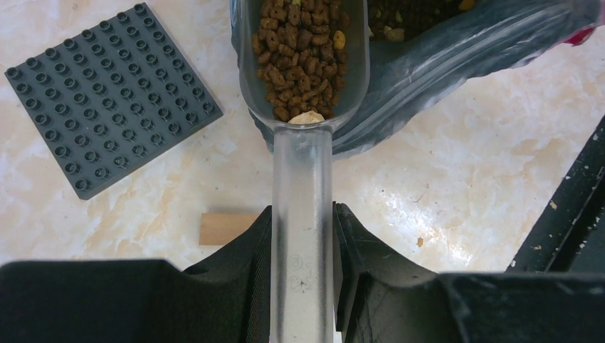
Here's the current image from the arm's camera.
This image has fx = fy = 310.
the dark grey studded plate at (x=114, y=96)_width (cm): 12.5
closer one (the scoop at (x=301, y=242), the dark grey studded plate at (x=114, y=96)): scoop
